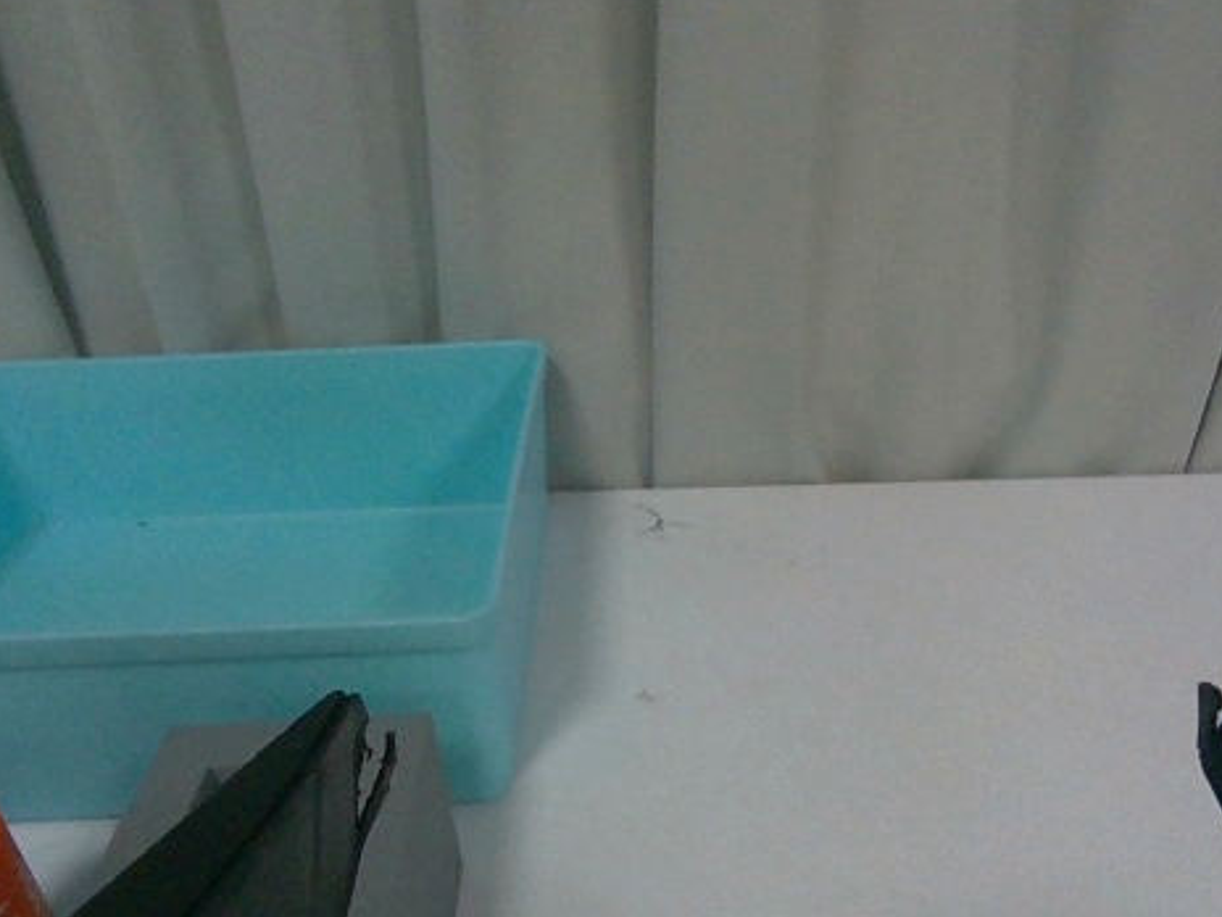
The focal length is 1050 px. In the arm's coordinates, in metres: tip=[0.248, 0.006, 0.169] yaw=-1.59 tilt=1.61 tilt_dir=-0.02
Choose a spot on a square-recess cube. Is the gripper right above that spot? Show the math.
Square-recess cube: pixel (388, 878)
Where the gripper would land: below the picture
Offset right in the picture ≈ -0.094 m
Offset up in the picture ≈ 0.132 m
Picture right, in the arm's axes = (cos(yaw), sin(yaw)) = (cos(-1.59), sin(-1.59)) = (-0.019, -1.000)
Picture up, in the arm's axes = (-sin(yaw), cos(yaw)) = (1.000, -0.019)
Move = offset right × picture right + offset up × picture up = -0.094 × (-0.019, -1.000) + 0.132 × (1.000, -0.019) = (0.134, 0.091) m
Target = tip + move = (0.248, 0.006) + (0.134, 0.091) = (0.382, 0.097) m
Length of the move = √(0.134² + 0.091²) = 0.162 m
Lined up (within 0.02 m)? 0.162 ≥ 0.02, so no
